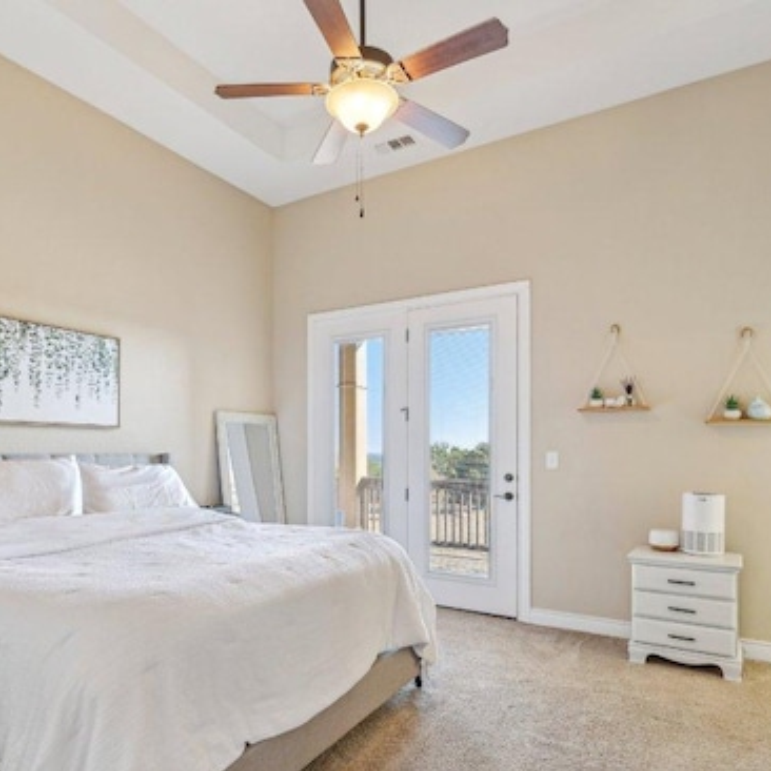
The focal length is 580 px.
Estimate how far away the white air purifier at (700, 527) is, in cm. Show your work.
Endpoints: (703, 492), (703, 555)
True span ≈ 35.5 cm
Span in pixels = 555 − 492 = 63 px
Distance from the camera = focal length × true span / span in pixels = 580 × 35.5 / 63 = 326.8 cm
